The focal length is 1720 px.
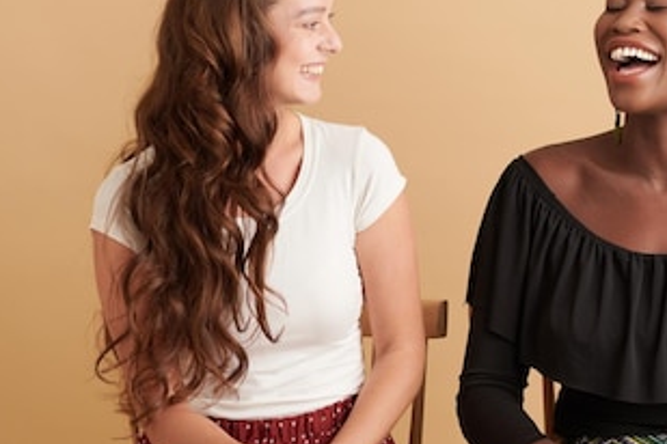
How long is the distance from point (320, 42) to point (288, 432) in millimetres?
525

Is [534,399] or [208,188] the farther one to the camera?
[534,399]

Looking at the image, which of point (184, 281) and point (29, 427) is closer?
point (184, 281)

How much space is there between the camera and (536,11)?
123 inches

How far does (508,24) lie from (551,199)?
750mm

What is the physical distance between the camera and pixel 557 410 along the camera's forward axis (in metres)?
2.53

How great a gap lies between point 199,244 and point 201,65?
242 millimetres

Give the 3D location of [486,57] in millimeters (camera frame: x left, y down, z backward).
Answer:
(-279, -301, -3131)

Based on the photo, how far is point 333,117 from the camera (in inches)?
125

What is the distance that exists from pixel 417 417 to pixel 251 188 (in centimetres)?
52

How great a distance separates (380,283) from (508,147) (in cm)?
86

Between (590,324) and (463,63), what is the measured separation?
0.87 metres

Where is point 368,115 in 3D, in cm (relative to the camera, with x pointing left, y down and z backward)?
(-6, -20, -317)

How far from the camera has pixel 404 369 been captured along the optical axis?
2.37 meters

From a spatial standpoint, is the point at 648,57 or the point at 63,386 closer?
the point at 648,57

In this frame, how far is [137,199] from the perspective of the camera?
232 cm

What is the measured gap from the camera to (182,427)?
2277 millimetres

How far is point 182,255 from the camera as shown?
2284mm

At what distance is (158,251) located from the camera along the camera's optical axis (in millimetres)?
2290

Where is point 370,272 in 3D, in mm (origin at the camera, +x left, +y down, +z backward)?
(-51, 70, -2386)

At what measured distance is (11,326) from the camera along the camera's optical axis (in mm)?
3332
